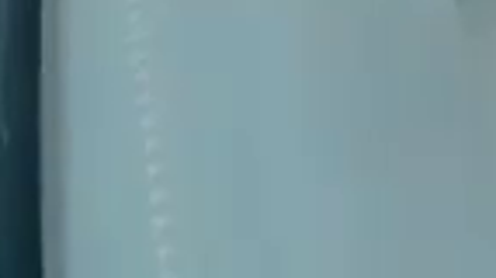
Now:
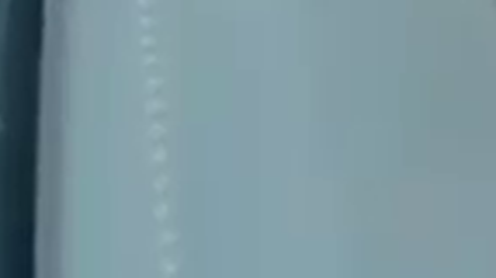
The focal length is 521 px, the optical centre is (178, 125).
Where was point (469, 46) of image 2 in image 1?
[443, 40]
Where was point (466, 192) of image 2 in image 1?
[442, 178]
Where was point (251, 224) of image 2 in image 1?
[242, 215]
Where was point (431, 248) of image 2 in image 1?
[410, 232]
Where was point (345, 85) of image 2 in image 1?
[325, 81]
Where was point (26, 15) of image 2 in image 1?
[26, 28]
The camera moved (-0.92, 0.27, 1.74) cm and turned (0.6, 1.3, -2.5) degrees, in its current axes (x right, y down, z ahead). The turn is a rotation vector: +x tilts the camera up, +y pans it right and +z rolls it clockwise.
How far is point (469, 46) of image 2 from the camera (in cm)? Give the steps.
Same point in image 1: (443, 40)
Lens distortion: too large to triangulate
Depth ≈ 21.2 cm
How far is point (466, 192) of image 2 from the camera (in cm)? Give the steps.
Same point in image 1: (442, 178)
Lens distortion: too large to triangulate
Depth ≈ 19.5 cm
